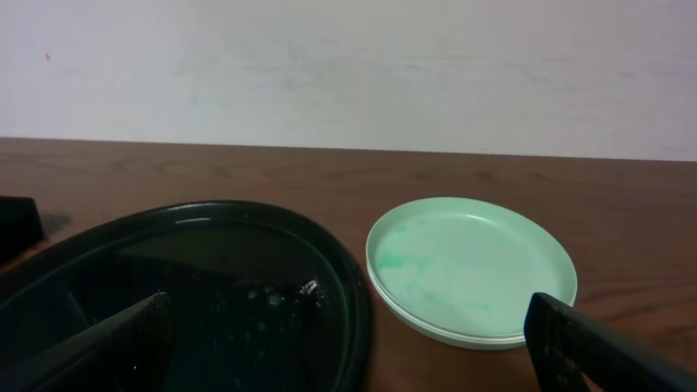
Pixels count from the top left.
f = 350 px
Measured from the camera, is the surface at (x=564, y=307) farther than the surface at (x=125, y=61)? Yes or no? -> no
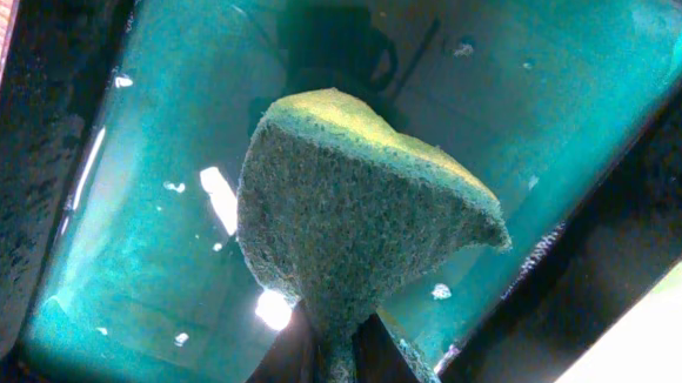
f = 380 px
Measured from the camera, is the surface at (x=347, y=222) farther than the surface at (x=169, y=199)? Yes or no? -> no
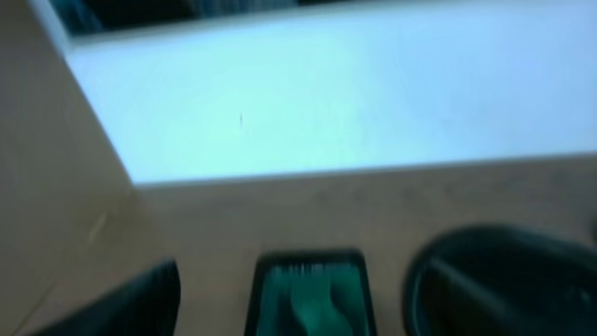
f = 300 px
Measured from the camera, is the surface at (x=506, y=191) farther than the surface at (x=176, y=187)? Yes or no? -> no
